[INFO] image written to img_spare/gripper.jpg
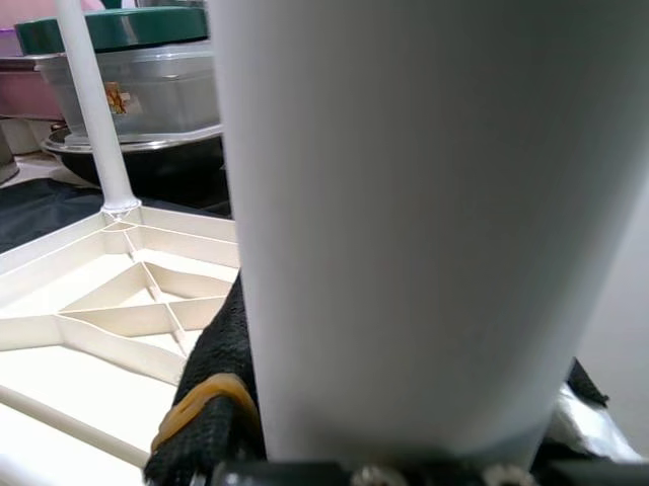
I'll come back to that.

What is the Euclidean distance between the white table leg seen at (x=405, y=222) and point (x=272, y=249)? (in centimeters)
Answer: ~2.0 centimetres
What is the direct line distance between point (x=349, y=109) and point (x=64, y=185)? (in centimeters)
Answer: ~56.4 centimetres
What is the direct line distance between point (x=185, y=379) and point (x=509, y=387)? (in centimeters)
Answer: ~5.3 centimetres
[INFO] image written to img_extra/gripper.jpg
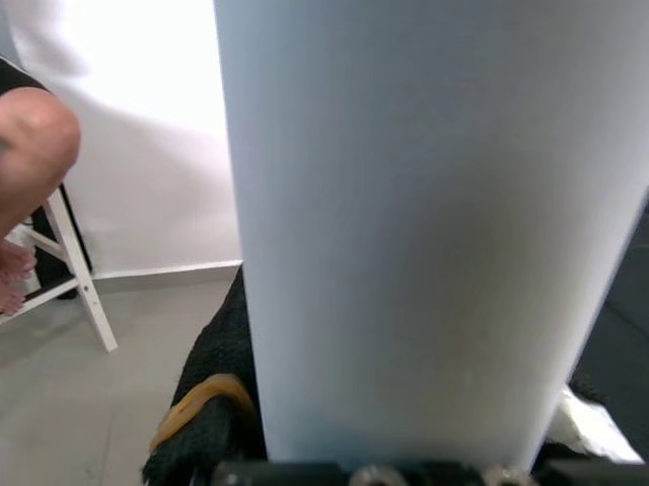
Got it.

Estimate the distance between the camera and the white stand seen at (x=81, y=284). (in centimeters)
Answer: ~100.5 centimetres
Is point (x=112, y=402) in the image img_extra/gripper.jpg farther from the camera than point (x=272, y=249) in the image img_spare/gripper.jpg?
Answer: yes
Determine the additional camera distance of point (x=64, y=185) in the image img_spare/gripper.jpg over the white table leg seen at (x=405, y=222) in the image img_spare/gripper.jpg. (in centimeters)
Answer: ~45.4 centimetres
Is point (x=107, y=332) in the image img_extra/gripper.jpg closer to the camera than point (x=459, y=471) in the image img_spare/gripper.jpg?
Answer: no
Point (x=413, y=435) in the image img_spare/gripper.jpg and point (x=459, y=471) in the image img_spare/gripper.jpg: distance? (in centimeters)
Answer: ~0.9 centimetres
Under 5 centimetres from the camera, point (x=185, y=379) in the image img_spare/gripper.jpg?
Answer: no
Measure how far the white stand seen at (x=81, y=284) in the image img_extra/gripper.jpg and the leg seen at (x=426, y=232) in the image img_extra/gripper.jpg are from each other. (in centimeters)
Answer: ~113.8 centimetres
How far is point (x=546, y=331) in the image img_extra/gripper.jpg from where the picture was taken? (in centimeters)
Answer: ~5.8 centimetres
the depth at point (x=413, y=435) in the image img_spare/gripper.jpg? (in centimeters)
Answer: ~6.5 centimetres
